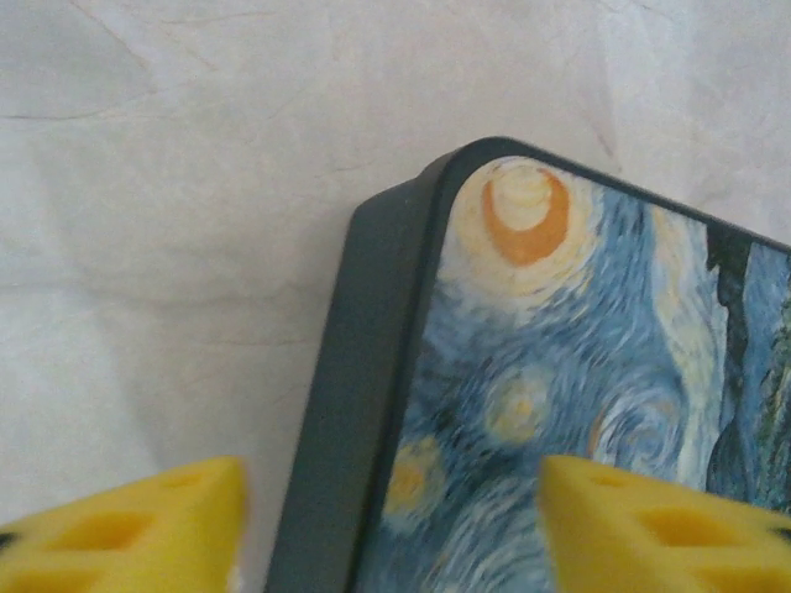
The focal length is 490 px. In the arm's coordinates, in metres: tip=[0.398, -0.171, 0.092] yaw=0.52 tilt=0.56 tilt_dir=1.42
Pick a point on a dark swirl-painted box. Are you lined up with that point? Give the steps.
Dark swirl-painted box: at (606, 324)
Going straight down, the gripper lands at: (392, 481)
Error right in the picture ≈ 0.046 m
Error up in the picture ≈ 0.029 m
Picture right, in the arm's axes = (cos(yaw), sin(yaw)) = (cos(0.52), sin(0.52)) = (0.868, 0.497)
Picture up, in the arm's axes = (-sin(yaw), cos(yaw)) = (-0.497, 0.868)
Move = error right × picture right + error up × picture up = 0.046 × (0.868, 0.497) + 0.029 × (-0.497, 0.868) = (0.026, 0.048) m
Goal = tip + move = (0.398, -0.171) + (0.026, 0.048) = (0.424, -0.123) m
Length of the move = √(0.026² + 0.048²) = 0.055 m
Lined up (within 0.02 m)? 0.055 ≥ 0.02, so no
